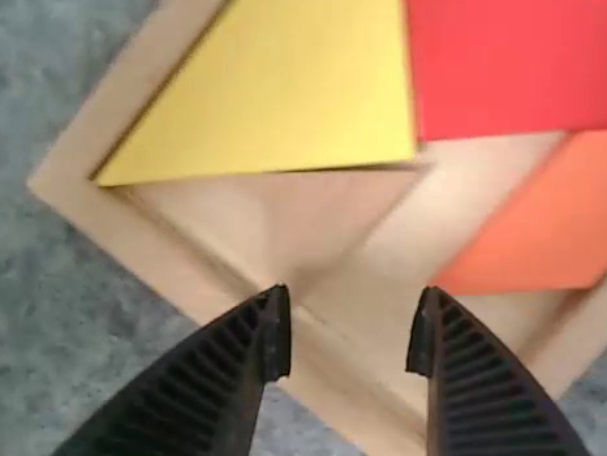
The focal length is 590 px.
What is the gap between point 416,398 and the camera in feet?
0.465

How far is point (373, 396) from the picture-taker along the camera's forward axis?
0.140 m

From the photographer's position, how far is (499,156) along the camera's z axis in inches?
5.04

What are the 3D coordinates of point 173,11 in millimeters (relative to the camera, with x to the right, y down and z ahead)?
(-27, -45, 122)

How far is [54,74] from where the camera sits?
134mm

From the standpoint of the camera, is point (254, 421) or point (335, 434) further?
point (335, 434)

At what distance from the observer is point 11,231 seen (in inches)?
5.53

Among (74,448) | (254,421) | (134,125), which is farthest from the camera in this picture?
(134,125)

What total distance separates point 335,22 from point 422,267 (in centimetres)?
5.7

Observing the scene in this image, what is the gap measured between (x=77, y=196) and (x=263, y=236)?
0.134ft

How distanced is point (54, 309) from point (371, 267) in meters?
0.076

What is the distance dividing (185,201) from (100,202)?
0.059ft

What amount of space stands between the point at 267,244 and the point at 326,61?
43 millimetres

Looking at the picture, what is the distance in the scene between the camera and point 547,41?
0.396 ft

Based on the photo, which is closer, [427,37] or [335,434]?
[427,37]

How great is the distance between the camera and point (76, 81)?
134 mm

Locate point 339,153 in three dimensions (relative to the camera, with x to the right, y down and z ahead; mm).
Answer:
(8, -16, 125)

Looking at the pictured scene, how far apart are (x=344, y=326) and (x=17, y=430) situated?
8.3 centimetres

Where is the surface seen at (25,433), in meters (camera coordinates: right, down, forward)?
(-0.067, 0.050, 0.148)

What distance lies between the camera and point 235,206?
0.135 meters

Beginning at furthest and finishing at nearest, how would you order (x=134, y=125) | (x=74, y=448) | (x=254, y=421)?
(x=134, y=125) > (x=254, y=421) > (x=74, y=448)

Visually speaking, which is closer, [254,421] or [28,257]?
[254,421]

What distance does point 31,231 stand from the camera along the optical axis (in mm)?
140
